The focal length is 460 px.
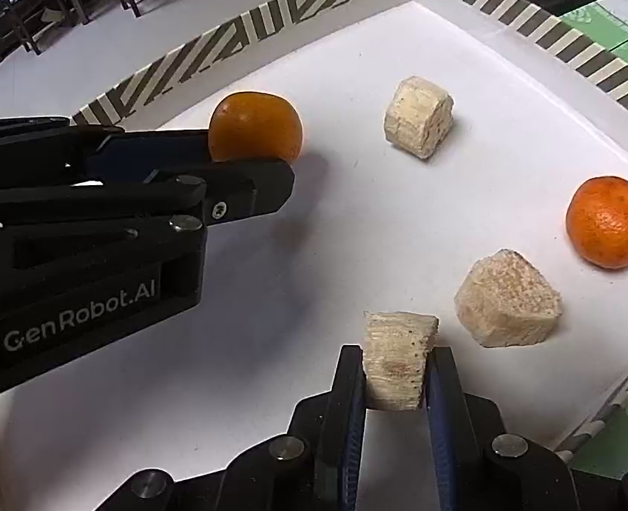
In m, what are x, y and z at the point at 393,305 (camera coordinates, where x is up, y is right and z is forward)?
(-0.017, 0.026, 0.150)

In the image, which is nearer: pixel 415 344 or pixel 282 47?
pixel 415 344

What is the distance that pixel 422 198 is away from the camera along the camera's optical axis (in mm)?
169

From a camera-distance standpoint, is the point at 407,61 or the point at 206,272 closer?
the point at 206,272

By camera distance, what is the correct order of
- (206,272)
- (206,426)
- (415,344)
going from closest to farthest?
(415,344)
(206,426)
(206,272)

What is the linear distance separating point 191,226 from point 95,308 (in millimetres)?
26

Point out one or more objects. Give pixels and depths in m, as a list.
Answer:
- beige chunk (507, 299): 0.124 m
- pale cut chunk (398, 359): 0.110 m

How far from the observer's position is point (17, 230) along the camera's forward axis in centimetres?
7.1

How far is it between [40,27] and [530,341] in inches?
162.88

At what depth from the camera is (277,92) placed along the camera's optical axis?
8.57 inches

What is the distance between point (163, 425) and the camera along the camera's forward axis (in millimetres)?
147

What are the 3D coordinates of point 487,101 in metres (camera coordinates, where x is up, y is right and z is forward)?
(0.070, 0.077, 0.188)

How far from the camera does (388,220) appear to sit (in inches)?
6.60

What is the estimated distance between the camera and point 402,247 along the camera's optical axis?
0.16 m

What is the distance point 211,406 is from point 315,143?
0.383 feet

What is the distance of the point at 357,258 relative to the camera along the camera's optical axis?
0.16 m

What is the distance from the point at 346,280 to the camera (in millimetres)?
159
